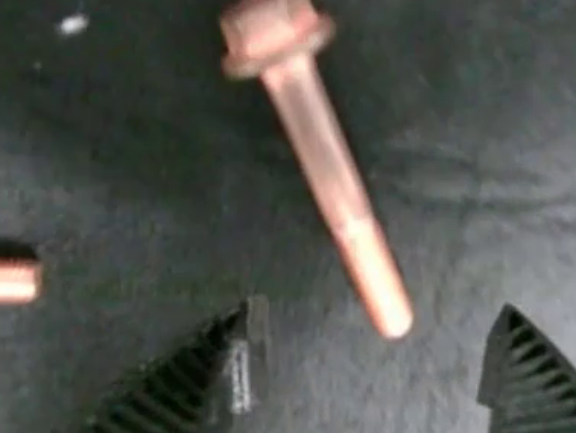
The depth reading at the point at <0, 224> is 138 mm.
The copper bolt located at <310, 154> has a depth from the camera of 129 mm.
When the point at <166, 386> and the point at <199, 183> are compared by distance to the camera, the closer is the point at <166, 386>.
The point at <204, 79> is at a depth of 126 mm.
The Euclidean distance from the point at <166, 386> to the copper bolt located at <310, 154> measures 50 mm.
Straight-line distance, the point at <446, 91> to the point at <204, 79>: 44 mm.
